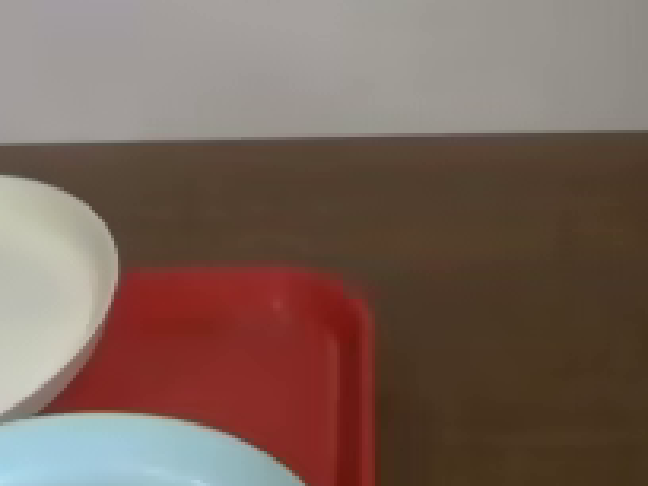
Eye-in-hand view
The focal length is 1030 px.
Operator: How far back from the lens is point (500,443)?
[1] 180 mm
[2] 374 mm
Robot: 2
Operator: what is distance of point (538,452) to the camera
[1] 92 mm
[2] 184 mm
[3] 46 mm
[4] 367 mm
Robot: 4
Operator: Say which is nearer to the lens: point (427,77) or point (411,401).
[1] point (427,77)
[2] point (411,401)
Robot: 2
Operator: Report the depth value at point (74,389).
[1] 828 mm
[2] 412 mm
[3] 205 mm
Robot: 2
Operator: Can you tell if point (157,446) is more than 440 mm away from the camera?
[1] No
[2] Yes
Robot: 1
